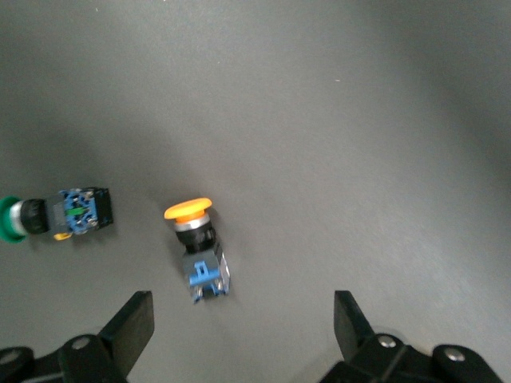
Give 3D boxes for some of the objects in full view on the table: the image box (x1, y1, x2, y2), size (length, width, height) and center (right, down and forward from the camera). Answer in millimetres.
1. yellow push button switch: [164, 198, 212, 223]; [37, 15, 39]; [-54, 15, 260] mm

